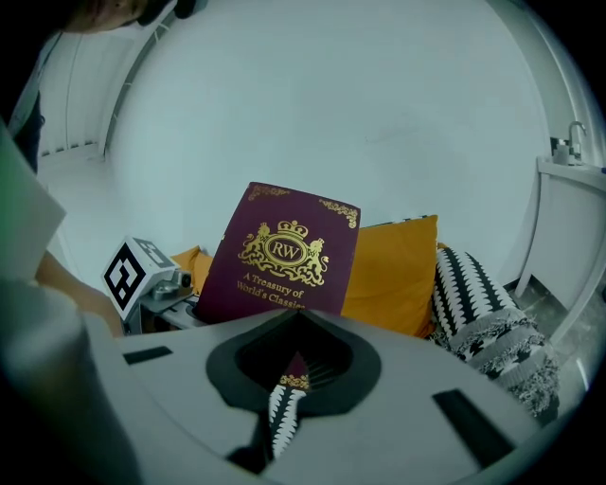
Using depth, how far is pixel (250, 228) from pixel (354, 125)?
503 millimeters
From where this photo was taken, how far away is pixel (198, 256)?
768 millimeters
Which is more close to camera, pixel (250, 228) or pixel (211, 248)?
pixel (250, 228)
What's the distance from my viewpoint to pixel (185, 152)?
610 millimeters
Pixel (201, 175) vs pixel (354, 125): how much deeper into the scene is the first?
246 millimeters
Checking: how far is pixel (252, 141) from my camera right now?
504 millimeters
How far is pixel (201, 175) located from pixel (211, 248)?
439 millimeters
